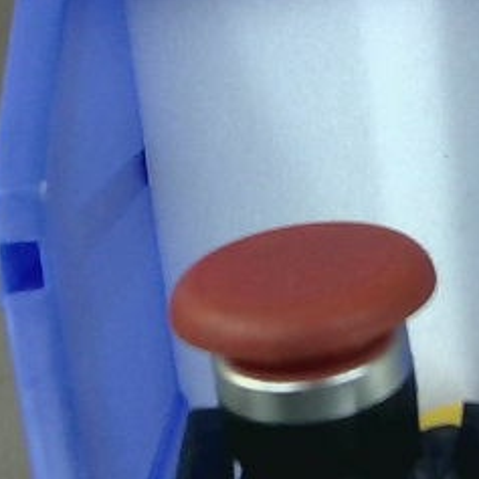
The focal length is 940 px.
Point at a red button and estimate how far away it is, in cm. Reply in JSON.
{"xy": [306, 296], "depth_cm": 14.4}
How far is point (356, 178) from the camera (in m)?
0.298
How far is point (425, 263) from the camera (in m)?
0.154
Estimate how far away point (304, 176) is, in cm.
29.9
